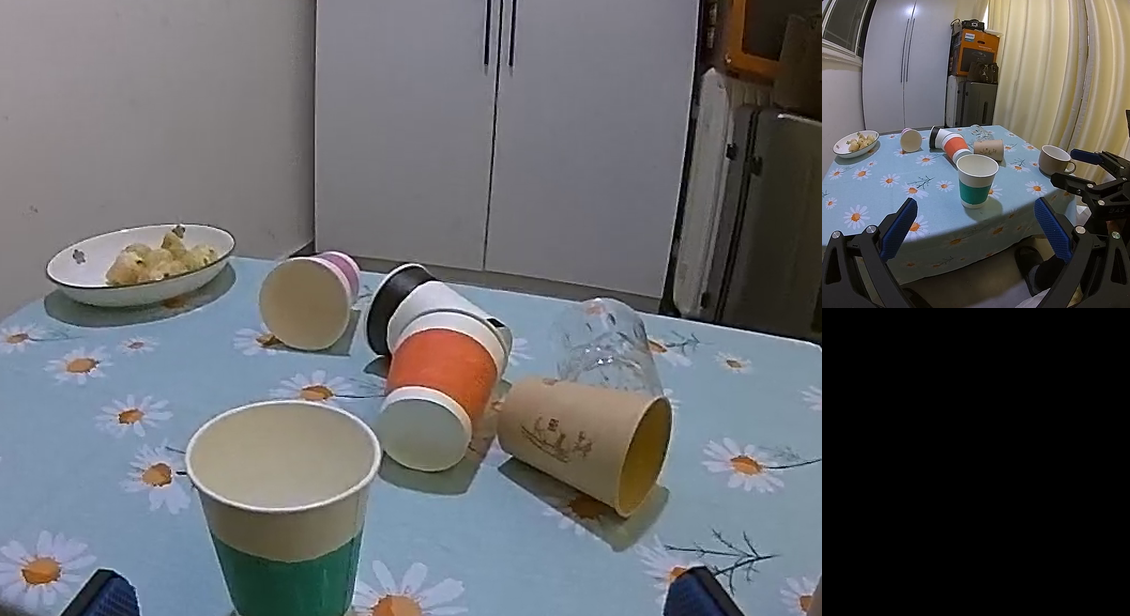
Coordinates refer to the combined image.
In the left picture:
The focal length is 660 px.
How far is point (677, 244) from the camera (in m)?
1.604
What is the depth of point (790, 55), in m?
0.997
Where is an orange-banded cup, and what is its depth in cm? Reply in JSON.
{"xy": [437, 388], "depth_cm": 36.9}
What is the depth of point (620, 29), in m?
1.376
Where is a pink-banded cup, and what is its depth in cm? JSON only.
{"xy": [311, 296], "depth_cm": 51.0}
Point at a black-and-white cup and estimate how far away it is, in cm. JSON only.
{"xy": [416, 306], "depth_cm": 45.9}
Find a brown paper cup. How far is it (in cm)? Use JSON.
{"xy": [586, 441], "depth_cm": 33.9}
